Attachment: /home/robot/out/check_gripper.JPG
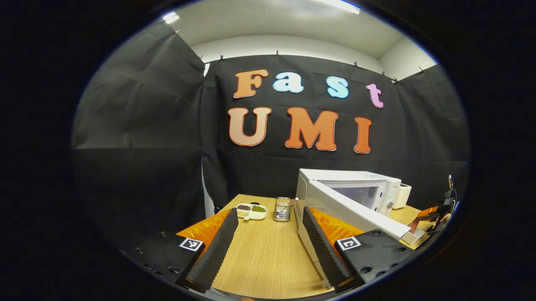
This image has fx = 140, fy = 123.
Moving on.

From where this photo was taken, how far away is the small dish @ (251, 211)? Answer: 23.6 inches
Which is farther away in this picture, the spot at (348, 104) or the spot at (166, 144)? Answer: The spot at (348, 104)
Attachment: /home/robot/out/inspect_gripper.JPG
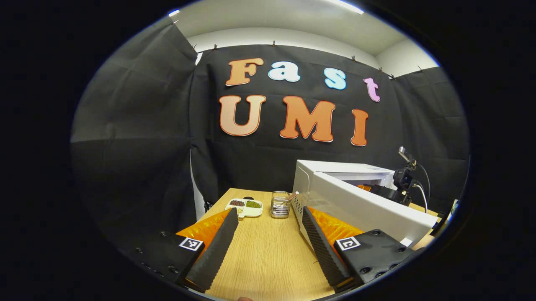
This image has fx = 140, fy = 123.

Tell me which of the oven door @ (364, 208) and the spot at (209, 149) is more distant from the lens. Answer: The spot at (209, 149)
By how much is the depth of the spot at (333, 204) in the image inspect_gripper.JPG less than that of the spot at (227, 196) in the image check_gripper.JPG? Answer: 31.5 inches
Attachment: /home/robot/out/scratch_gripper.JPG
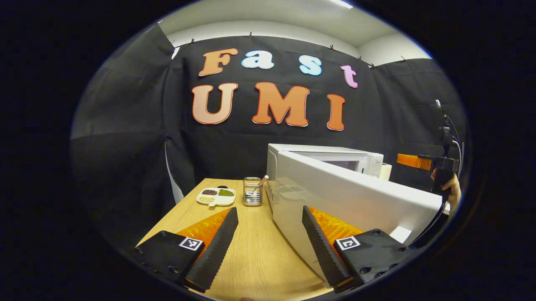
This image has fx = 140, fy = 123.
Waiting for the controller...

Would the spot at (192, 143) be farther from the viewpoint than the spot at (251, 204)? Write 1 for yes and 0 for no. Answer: 1
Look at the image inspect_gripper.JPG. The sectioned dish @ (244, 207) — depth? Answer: 21.5 inches
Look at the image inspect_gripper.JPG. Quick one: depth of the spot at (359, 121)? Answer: 32.8 inches
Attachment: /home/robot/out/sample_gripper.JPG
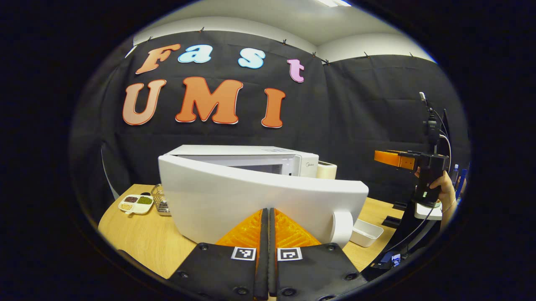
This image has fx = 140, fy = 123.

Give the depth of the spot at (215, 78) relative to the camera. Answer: 26.3 inches
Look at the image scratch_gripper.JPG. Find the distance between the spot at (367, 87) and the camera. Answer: 34.0 inches
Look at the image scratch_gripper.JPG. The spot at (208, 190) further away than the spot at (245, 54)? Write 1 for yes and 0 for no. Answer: 0
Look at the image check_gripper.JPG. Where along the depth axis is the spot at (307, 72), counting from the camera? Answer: 35.6 inches
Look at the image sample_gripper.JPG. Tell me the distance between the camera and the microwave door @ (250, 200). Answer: 6.3 inches
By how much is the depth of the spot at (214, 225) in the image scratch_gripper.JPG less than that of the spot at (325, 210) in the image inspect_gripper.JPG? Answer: 6.9 inches
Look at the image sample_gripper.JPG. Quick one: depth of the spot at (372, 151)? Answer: 33.5 inches
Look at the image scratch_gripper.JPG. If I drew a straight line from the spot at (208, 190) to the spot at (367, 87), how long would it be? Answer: 61.7 inches
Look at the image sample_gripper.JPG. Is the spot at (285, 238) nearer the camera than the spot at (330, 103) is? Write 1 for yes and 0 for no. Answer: 1
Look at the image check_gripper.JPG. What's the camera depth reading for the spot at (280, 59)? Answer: 36.7 inches
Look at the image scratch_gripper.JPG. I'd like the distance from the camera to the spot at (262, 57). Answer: 30.2 inches
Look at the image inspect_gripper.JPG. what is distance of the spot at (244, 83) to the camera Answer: 33.0 inches
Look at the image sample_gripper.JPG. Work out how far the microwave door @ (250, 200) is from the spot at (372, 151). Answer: 43.9 inches
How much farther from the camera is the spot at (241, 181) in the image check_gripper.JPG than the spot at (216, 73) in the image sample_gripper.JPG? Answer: 12.4 inches
